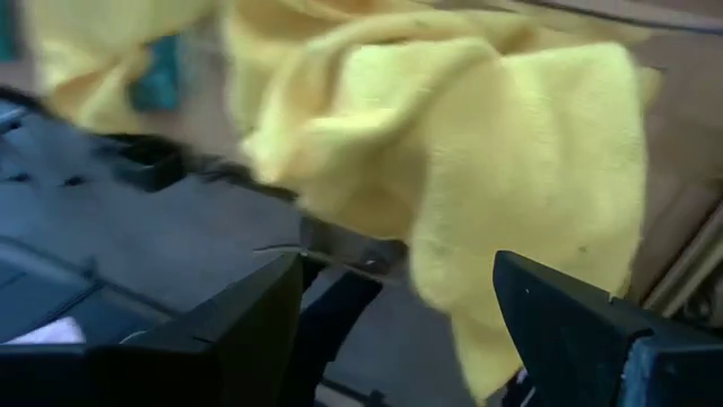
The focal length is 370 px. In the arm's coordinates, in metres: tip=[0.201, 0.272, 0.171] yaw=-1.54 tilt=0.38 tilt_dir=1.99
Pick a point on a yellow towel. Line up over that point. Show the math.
Yellow towel: pixel (496, 147)
Spot straight below the gripper: (438, 188)
Gap right in the image ≈ 0.021 m
Gap up in the image ≈ 0.016 m
Image right, in the arm's axes = (cos(yaw), sin(yaw)) = (cos(-1.54), sin(-1.54)) = (0.031, -1.000)
Image up, in the arm's axes = (-sin(yaw), cos(yaw)) = (1.000, 0.031)
Move = gap right · image right + gap up · image up = 0.021 · (0.031, -1.000) + 0.016 · (1.000, 0.031) = (0.017, -0.021) m
New position = tip + move = (0.201, 0.272) + (0.017, -0.021) = (0.218, 0.251) m
Length of the move = √(0.017² + (-0.021)²) = 0.027 m
Lined up already (within 0.02 m)? 0.027 ≥ 0.02, so no
